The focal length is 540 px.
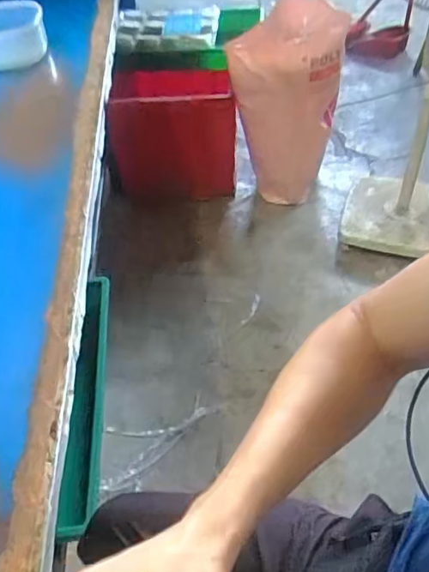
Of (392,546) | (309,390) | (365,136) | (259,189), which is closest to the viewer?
(309,390)

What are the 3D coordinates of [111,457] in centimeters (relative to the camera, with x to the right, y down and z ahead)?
(-23.7, 39.7, 123.8)

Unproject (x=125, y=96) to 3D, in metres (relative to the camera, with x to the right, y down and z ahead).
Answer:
(-0.283, -0.603, 1.753)

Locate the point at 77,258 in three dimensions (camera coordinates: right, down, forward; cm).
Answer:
(-16.7, -3.3, 66.4)

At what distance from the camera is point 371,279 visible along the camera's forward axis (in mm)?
1588

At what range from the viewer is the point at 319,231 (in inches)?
67.45

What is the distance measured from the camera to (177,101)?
5.643ft

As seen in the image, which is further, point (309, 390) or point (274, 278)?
point (274, 278)

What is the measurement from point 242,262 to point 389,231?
44.8cm

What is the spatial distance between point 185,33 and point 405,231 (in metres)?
0.990

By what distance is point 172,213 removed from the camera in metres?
1.902

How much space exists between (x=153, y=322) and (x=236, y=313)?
23.8cm

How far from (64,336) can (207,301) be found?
0.949m

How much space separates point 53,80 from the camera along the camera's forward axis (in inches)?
47.49

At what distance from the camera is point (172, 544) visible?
1.040 feet

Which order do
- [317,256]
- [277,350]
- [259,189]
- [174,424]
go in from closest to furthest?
[174,424] < [277,350] < [317,256] < [259,189]

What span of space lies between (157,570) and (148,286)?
1319 millimetres

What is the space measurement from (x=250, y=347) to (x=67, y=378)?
91.6 centimetres

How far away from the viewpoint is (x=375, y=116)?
2.146 metres

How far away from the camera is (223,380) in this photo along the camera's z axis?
4.458 feet

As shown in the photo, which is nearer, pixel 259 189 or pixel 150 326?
pixel 150 326

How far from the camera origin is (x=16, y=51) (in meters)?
1.028

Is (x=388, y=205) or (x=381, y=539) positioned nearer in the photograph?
(x=381, y=539)
